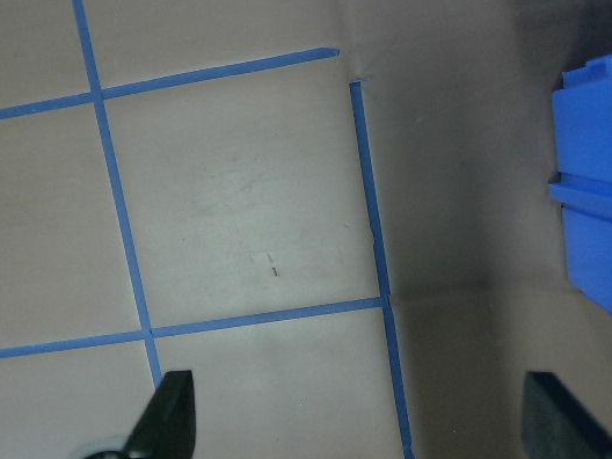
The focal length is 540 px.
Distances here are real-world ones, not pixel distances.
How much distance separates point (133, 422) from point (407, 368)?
0.939 ft

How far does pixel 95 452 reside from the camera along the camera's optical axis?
1.874ft

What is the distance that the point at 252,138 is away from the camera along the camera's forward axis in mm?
497

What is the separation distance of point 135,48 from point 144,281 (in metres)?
0.22

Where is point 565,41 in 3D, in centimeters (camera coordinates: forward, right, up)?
(46.1, 22.5, 16.4)

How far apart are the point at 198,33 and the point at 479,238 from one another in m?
0.32

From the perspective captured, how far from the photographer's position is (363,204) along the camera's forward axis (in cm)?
50.0

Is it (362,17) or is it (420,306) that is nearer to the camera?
(362,17)

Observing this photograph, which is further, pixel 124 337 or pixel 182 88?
pixel 124 337

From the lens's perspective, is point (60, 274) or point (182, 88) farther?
point (60, 274)

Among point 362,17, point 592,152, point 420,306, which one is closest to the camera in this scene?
point 592,152

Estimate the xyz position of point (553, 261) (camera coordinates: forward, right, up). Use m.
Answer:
(0.497, 0.228, -0.029)

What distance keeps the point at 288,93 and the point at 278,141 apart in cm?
4.5

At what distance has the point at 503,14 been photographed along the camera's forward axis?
18.13 inches

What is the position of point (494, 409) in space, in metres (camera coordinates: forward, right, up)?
(0.527, 0.183, -0.175)

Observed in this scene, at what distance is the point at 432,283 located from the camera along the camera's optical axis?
509mm

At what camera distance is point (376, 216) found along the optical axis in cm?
50.2

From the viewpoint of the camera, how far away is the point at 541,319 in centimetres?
50.7

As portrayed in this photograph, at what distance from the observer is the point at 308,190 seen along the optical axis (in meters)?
0.50

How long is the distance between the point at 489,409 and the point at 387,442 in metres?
0.10

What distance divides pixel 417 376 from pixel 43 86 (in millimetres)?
454

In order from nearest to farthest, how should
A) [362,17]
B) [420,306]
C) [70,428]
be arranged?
[362,17] → [420,306] → [70,428]

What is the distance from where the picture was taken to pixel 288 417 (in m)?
0.55
